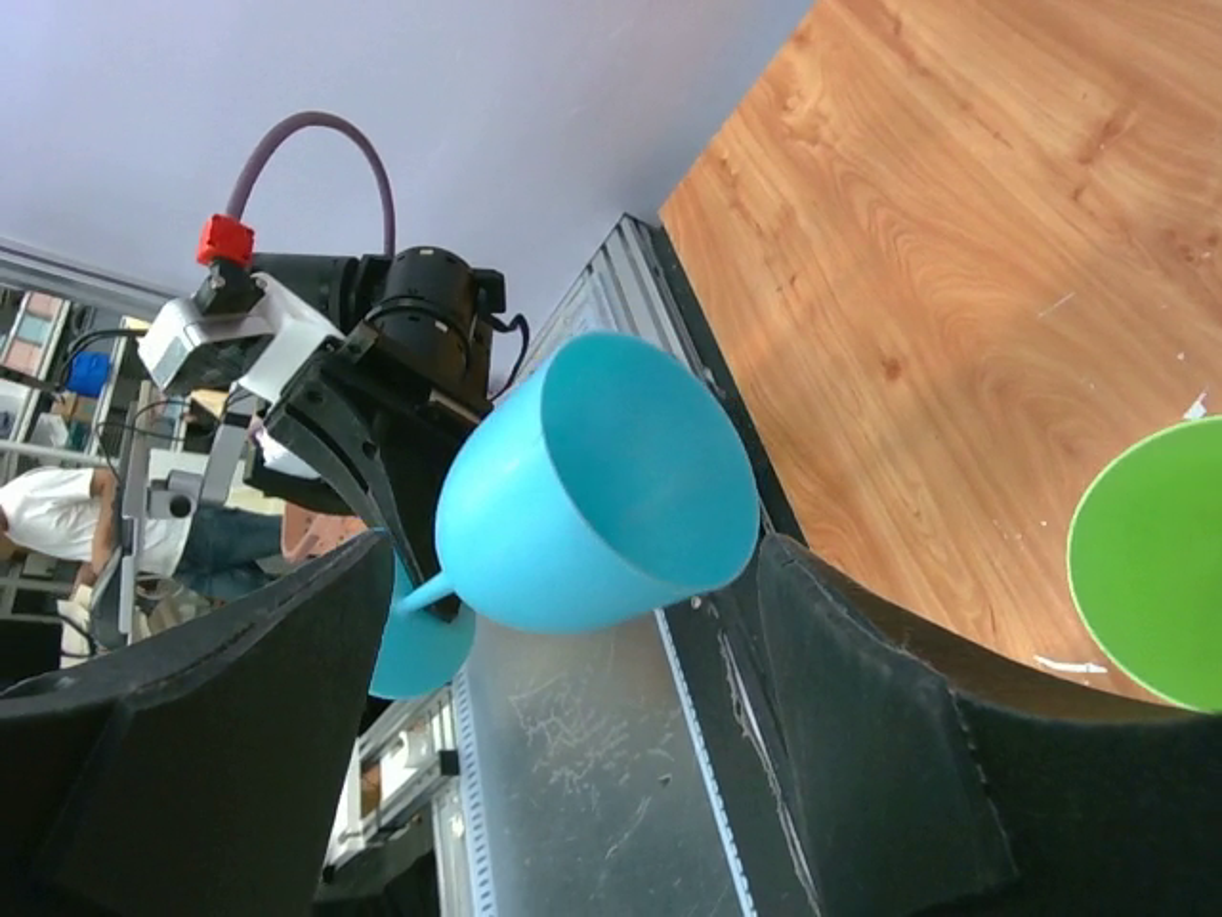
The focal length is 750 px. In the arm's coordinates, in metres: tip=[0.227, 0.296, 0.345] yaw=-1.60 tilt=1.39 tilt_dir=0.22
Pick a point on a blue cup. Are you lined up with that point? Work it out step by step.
Blue cup: pixel (600, 505)
Where the gripper would land, going straight down: (1169, 670)
Error right in the image ≈ -0.043 m
Error up in the image ≈ 0.029 m
Image right, in the arm's axes = (cos(yaw), sin(yaw)) = (cos(-1.60), sin(-1.60)) = (-0.029, -1.000)
Image up, in the arm's axes = (-sin(yaw), cos(yaw)) = (1.000, -0.029)
Move = error right × image right + error up × image up = -0.043 × (-0.029, -1.000) + 0.029 × (1.000, -0.029) = (0.030, 0.042) m
Goal = tip + move = (0.227, 0.296) + (0.030, 0.042) = (0.257, 0.338) m
Length of the move = √(0.030² + 0.042²) = 0.052 m
Lined up (within 0.02 m)? 0.052 ≥ 0.02, so no
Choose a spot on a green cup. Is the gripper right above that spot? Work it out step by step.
Green cup: pixel (1148, 520)
Where the gripper would land, going straight down: (1169, 670)
Error right in the image ≈ 0.044 m, after correcting for the viewing angle (in raw pixels, the point is left of the landing spot)
Error up in the image ≈ 0.034 m
Image right, in the arm's axes = (cos(yaw), sin(yaw)) = (cos(-1.60), sin(-1.60)) = (-0.029, -1.000)
Image up, in the arm's axes = (-sin(yaw), cos(yaw)) = (1.000, -0.029)
Move = error right × image right + error up × image up = 0.044 × (-0.029, -1.000) + 0.034 × (1.000, -0.029) = (0.033, -0.045) m
Goal = tip + move = (0.227, 0.296) + (0.033, -0.045) = (0.260, 0.251) m
Length of the move = √(0.033² + (-0.045)²) = 0.056 m
Lined up (within 0.02 m)? 0.056 ≥ 0.02, so no
